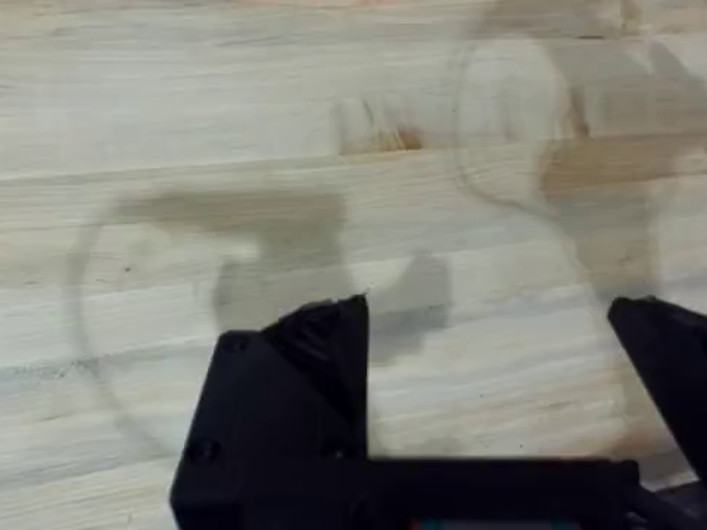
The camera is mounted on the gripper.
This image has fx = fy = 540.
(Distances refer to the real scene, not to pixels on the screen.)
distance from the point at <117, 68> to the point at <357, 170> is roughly 19.9 centimeters
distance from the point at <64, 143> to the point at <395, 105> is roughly 26.1 centimeters
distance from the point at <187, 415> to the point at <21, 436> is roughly 12.0 centimeters
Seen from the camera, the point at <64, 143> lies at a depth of 40.8 centimeters.
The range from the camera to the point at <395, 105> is 45.7 centimeters.
